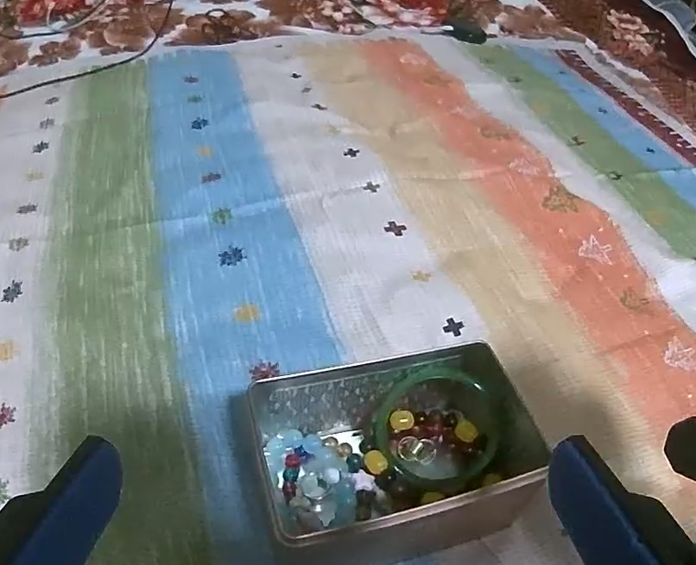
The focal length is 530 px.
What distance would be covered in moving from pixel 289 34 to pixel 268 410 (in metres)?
0.695

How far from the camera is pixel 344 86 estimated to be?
66.3cm

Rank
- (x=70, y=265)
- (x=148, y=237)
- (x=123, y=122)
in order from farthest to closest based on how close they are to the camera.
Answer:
(x=123, y=122), (x=148, y=237), (x=70, y=265)

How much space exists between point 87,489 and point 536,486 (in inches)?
8.71

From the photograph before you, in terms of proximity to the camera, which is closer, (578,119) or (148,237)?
(148,237)

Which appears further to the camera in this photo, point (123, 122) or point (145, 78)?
point (145, 78)

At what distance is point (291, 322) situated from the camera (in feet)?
1.258

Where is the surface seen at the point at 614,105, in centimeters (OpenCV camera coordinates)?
(44.1, -29.4, 76.6)

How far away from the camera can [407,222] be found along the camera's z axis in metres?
0.470

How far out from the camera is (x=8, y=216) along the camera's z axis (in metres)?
0.431

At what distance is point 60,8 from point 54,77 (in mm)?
276

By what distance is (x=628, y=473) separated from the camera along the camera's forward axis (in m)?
0.301

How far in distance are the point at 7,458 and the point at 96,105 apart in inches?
18.68

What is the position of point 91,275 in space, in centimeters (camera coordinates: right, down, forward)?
(-20.7, -0.6, 39.2)

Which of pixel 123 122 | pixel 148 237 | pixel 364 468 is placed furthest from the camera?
pixel 123 122

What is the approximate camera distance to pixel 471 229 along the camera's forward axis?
47.3 centimetres

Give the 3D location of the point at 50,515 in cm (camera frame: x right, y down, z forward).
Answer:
(-5.3, 4.1, 7.7)

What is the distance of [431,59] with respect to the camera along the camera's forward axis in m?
0.768

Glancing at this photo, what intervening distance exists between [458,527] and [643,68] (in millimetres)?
1062

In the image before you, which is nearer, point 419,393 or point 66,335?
point 419,393

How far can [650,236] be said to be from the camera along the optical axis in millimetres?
509

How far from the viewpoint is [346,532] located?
0.214m

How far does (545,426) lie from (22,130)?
2.083ft
